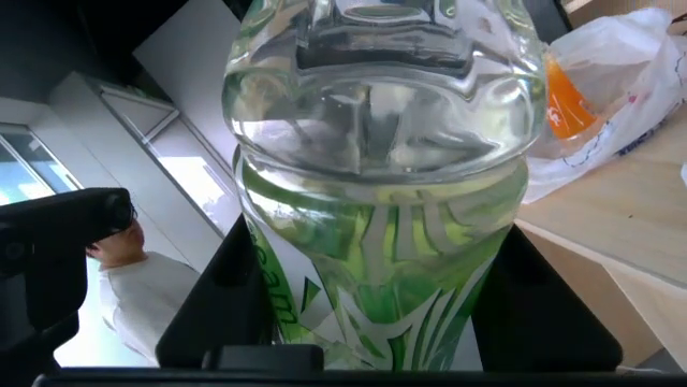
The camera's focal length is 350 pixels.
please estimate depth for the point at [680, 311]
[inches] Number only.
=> 12.1
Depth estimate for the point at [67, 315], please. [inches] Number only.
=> 8.2
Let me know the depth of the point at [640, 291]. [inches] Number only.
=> 13.9
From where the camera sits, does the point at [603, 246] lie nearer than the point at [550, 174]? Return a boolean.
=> True
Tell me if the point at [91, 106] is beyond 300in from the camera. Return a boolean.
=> False
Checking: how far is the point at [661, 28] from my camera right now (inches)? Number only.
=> 18.0
